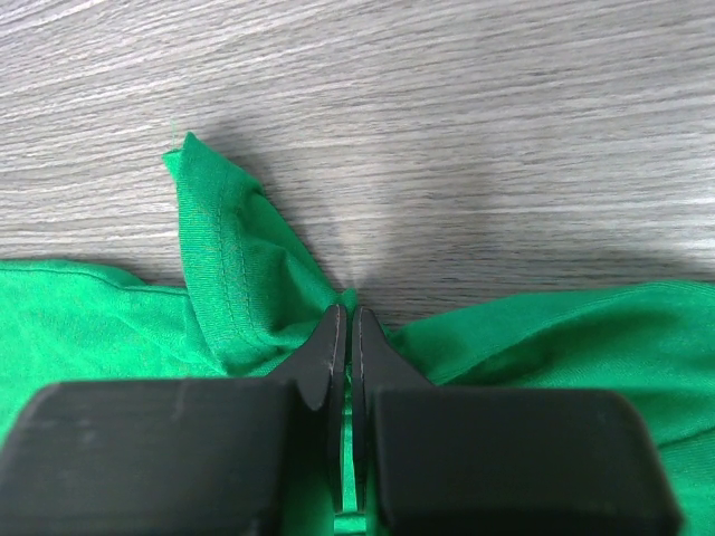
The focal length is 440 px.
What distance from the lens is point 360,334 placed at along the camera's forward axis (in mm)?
120

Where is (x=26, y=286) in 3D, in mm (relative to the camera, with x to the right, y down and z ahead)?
(-165, 9, 214)

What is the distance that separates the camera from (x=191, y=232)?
145 mm

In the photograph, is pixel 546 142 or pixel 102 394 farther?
pixel 546 142

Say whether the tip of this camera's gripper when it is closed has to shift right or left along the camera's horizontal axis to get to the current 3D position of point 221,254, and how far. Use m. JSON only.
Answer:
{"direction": "left", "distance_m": 0.042}

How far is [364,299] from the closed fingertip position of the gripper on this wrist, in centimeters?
0.9

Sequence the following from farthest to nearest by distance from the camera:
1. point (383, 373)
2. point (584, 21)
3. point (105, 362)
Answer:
point (105, 362), point (584, 21), point (383, 373)

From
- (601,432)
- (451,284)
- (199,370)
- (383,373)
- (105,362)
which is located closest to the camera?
(601,432)

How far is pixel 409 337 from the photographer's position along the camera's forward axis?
5.65 inches

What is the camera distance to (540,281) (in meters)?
0.131

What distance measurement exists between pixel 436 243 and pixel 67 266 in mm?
171

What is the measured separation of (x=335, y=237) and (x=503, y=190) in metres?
0.057

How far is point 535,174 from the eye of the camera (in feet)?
0.411

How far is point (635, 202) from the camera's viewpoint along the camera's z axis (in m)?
0.118

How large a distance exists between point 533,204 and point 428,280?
0.040m

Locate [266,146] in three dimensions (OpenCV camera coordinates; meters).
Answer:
(-0.033, -0.042, 0.154)

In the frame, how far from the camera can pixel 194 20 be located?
15.3cm

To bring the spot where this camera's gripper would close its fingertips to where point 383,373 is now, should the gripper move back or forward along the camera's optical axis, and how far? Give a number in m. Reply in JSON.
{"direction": "back", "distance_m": 0.059}

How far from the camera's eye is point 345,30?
0.443 ft

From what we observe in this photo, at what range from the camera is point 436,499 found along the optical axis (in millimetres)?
36

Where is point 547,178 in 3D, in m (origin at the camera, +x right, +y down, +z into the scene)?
(0.054, -0.025, 0.124)

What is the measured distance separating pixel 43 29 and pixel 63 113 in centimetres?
3.3

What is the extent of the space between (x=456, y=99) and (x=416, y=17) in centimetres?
2.7

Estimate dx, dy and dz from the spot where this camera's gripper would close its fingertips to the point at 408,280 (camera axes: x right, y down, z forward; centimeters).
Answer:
(1.9, -1.3, -0.3)

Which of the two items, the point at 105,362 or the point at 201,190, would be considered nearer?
the point at 201,190

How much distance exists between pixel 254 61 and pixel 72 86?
0.294 feet

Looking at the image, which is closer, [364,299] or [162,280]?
[364,299]
